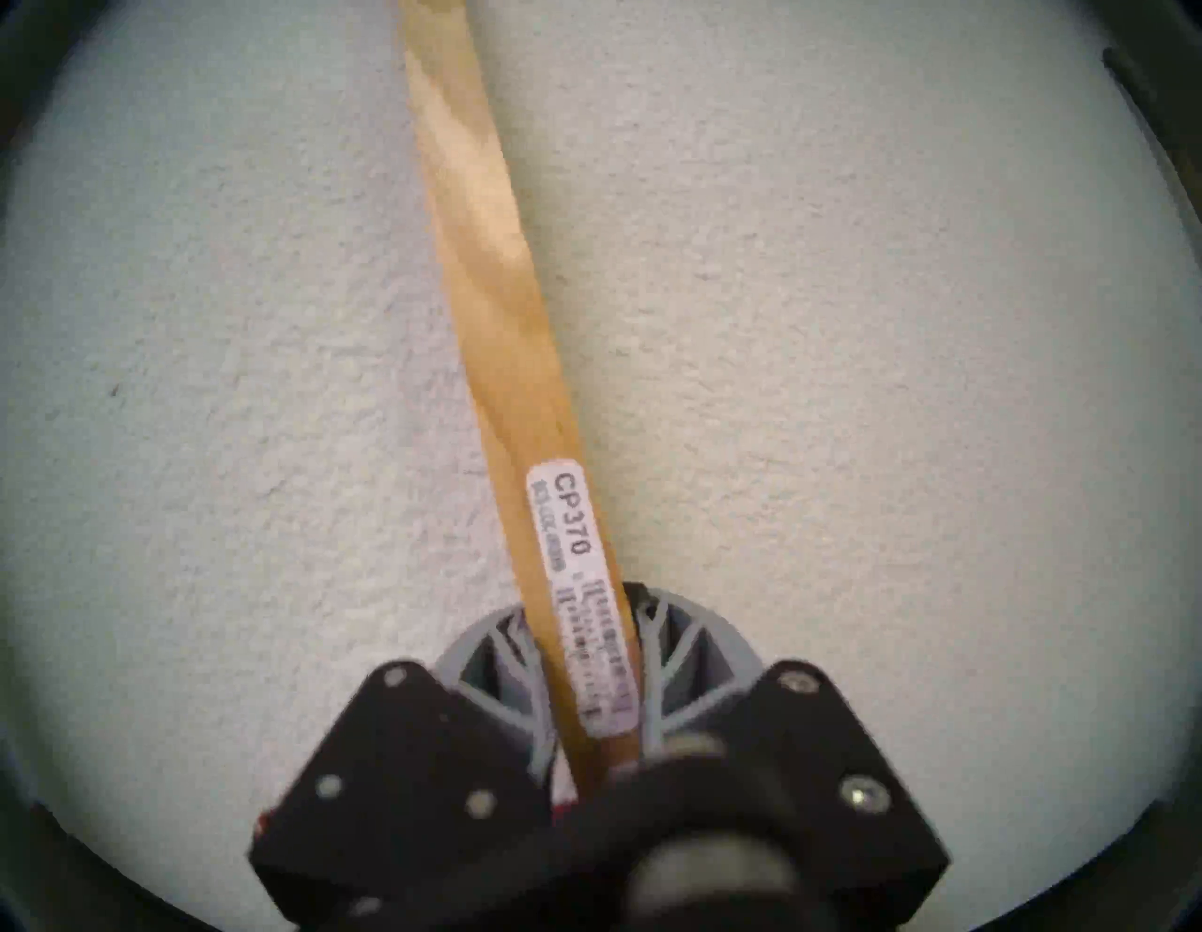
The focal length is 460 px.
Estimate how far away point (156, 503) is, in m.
0.113
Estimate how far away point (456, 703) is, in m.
0.074
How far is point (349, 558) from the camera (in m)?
0.119
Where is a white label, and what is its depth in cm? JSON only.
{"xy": [579, 585], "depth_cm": 7.8}
